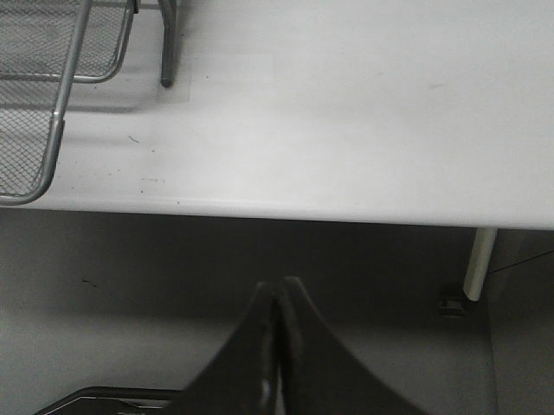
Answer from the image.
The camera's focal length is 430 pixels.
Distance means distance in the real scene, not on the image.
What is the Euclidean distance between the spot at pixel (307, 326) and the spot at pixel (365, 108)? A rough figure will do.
319 mm
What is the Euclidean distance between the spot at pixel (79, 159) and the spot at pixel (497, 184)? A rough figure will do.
350 mm
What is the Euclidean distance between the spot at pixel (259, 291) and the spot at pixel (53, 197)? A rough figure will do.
309 mm
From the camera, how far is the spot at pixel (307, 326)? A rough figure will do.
86 mm
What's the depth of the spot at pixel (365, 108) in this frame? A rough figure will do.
378 mm
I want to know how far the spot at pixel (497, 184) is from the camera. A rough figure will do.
354 mm
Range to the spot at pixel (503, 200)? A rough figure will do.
350 mm
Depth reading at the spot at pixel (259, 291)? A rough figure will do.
105 mm
